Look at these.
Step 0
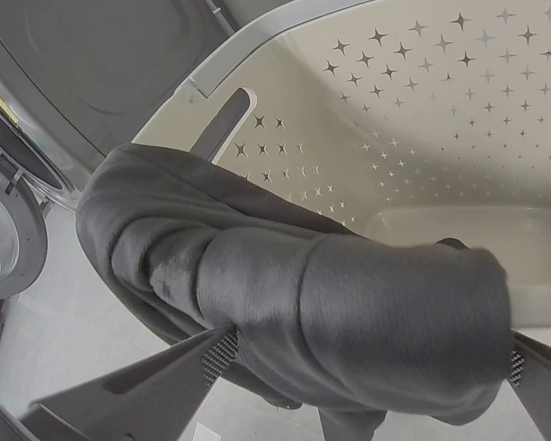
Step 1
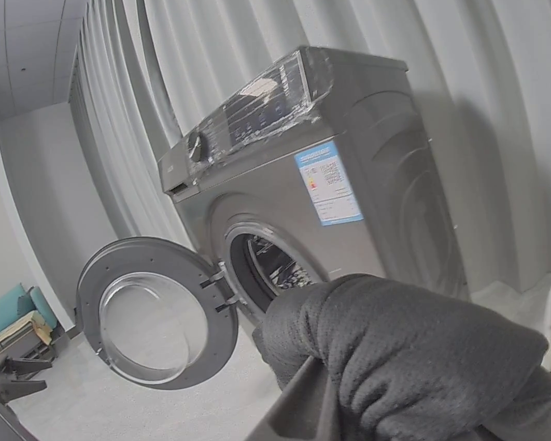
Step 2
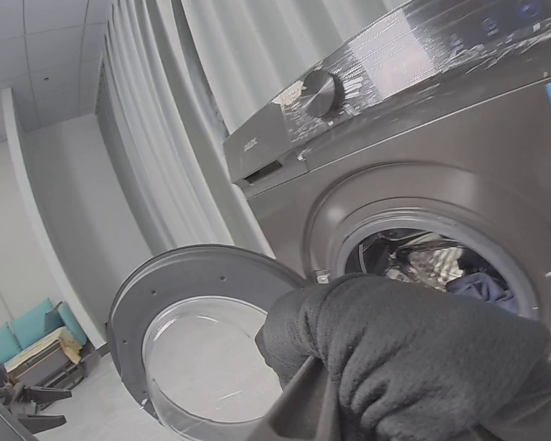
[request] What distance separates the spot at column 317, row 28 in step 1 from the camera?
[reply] The depth is 77.4 cm.
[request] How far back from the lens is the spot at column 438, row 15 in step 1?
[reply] Its depth is about 52.6 cm.
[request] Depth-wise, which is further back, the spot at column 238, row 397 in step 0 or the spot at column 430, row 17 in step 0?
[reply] The spot at column 238, row 397 in step 0 is further away.
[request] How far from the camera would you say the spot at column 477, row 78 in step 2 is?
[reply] 17.0 cm, roughly.
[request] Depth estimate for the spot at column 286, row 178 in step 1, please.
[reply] I'd say 40.0 cm.
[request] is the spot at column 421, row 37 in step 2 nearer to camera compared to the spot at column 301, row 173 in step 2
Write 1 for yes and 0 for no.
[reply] 1
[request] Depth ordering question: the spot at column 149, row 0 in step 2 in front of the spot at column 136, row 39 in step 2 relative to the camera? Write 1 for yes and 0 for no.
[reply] 1
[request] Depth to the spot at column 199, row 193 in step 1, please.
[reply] Roughly 61.5 cm from the viewpoint.
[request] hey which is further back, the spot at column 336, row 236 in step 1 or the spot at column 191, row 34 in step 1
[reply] Farther: the spot at column 191, row 34 in step 1
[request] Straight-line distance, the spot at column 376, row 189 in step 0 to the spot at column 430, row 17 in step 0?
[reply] My estimate is 27.2 cm.
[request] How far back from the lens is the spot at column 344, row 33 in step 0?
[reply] 22.4 cm from the camera.
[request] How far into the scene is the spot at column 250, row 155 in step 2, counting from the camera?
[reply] The camera is 46.6 cm from the spot at column 250, row 155 in step 2.
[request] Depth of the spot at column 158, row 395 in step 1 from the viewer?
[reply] Depth: 116.7 cm.
